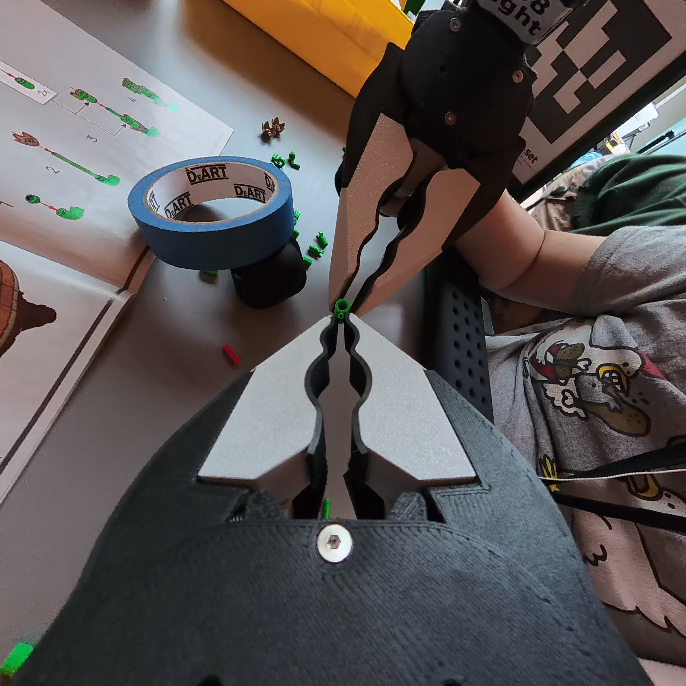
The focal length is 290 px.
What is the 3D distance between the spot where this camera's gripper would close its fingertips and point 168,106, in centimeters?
24.8

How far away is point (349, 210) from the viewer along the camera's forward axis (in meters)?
0.15

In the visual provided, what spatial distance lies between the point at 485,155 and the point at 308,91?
12.55 inches

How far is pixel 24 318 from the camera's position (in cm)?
14.2

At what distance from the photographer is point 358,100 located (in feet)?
0.47

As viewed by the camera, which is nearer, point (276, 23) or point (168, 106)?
point (168, 106)

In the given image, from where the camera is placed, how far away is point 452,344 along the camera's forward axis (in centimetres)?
29.5

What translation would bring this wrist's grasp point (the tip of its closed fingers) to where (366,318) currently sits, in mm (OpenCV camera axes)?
(23, -10, 125)

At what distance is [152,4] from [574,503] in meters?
0.61

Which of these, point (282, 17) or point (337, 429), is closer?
point (337, 429)

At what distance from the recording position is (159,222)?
153mm

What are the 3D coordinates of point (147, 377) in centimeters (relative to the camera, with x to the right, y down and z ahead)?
(-11.3, 2.0, 16.6)

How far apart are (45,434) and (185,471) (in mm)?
126

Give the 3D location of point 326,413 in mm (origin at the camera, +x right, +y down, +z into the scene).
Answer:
(-12, 54, 219)

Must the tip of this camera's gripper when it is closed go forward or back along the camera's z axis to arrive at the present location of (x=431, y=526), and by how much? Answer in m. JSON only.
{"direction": "back", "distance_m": 0.101}

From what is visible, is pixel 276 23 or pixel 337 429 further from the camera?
pixel 276 23

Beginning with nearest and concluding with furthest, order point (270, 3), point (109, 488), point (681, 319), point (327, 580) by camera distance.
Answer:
point (327, 580)
point (109, 488)
point (681, 319)
point (270, 3)

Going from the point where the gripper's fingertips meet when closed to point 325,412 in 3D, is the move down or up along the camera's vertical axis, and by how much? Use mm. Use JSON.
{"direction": "down", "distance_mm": 67}

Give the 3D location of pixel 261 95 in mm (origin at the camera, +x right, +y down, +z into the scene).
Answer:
(-87, -265, 308)

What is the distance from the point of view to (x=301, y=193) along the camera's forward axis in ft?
0.95

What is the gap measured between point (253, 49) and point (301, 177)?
17.8 centimetres

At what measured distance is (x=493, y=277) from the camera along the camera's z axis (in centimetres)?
37.2

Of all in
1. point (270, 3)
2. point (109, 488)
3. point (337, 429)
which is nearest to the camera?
point (109, 488)

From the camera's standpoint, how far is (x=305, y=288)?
0.819 ft

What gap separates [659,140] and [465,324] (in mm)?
2132

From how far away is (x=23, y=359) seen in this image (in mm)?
138

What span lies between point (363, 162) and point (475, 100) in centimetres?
6.5
